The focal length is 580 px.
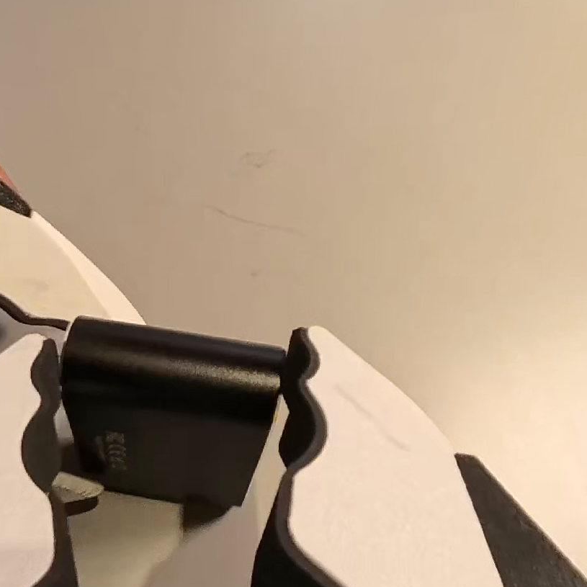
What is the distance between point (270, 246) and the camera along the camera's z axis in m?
0.253

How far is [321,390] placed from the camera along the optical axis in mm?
107

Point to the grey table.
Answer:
(422, 209)

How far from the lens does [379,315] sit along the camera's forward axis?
242 millimetres

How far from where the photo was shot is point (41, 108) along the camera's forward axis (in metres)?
0.277

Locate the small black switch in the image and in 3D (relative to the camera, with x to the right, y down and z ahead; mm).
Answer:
(160, 426), at (-33, 33, 136)

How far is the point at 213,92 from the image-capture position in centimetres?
30.3

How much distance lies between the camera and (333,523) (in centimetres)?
7.8

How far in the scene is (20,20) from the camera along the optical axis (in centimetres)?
31.2
